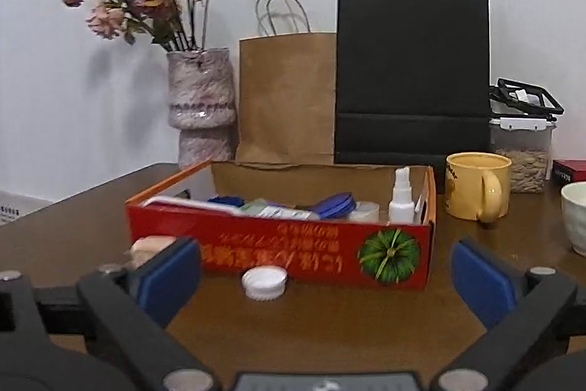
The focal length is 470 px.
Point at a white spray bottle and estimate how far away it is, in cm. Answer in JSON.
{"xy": [402, 197], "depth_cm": 49.9}
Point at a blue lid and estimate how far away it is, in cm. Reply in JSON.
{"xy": [337, 204], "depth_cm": 58.4}
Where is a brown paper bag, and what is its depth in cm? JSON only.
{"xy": [286, 98], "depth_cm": 84.8}
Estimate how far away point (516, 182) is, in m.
0.724
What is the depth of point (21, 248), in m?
0.502
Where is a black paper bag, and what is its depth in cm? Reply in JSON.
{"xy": [412, 76], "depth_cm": 73.6}
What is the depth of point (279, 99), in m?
0.853
